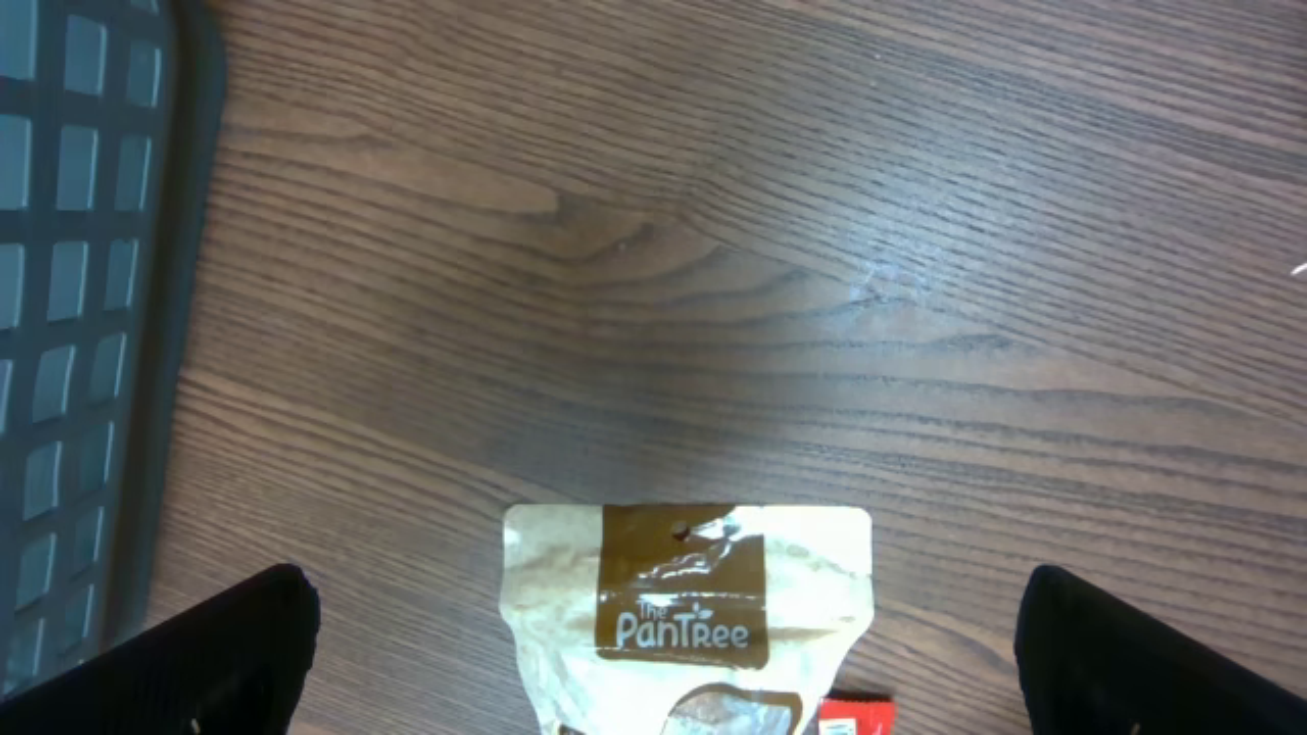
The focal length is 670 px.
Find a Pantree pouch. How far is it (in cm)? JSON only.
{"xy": [687, 609], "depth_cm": 27.1}
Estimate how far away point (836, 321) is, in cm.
26.6
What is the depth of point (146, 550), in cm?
31.0
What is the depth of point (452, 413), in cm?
28.9
